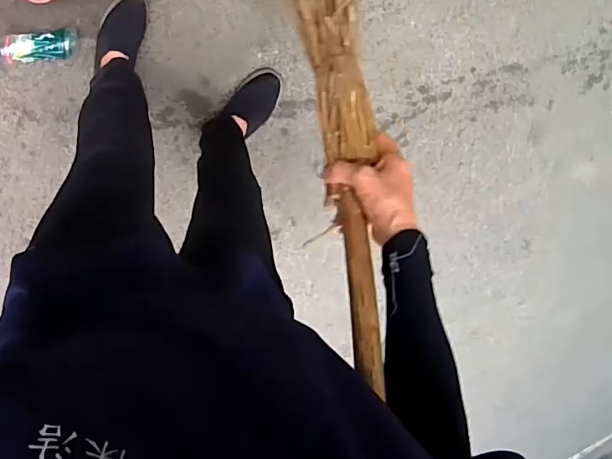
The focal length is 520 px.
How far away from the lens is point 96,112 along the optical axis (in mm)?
816

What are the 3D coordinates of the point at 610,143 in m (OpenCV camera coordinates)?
(1.186, -0.284, 1.702)

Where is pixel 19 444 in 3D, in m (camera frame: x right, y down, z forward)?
(-0.113, 0.094, 0.177)

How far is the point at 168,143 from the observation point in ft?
4.109

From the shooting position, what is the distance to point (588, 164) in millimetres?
1722

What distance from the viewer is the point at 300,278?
5.076 ft

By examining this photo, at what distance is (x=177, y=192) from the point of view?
4.323 feet

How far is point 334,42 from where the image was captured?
2.420 feet

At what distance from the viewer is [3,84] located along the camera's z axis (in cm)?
106.9

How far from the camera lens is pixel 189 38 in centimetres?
110.1

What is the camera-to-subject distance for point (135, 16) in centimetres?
103.0

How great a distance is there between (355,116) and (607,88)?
1.400 m

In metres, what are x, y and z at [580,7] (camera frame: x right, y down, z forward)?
(0.891, -0.638, 1.324)
